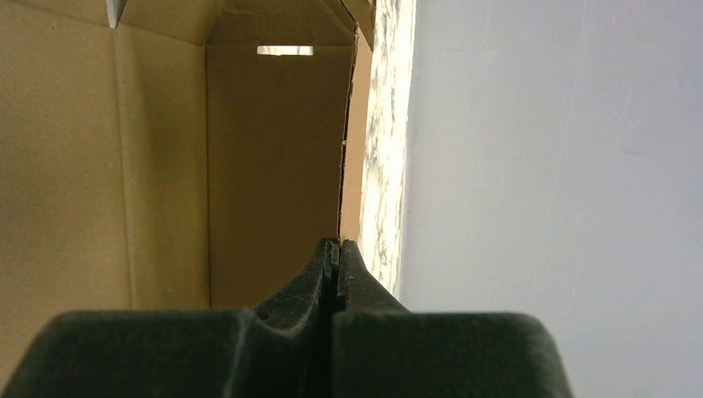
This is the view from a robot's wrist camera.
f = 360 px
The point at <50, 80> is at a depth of 0.13 meters.
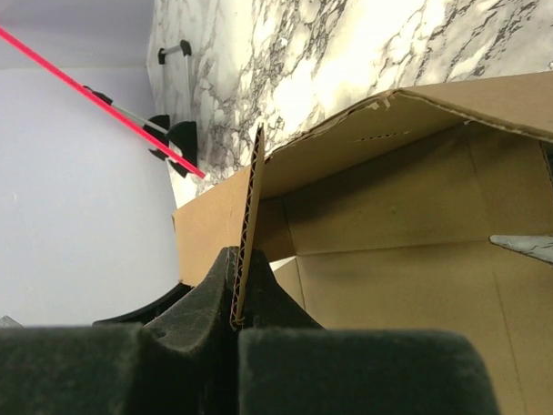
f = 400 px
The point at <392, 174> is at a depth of 0.20 meters.
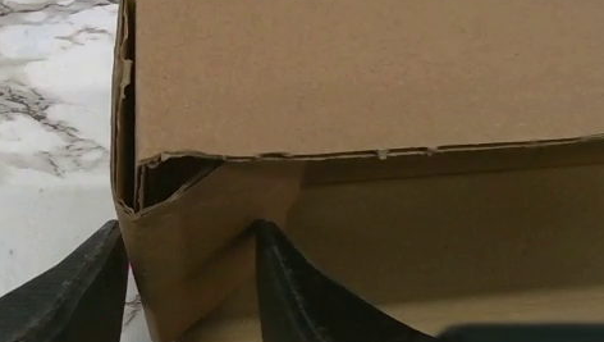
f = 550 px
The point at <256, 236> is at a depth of 0.13 meters.
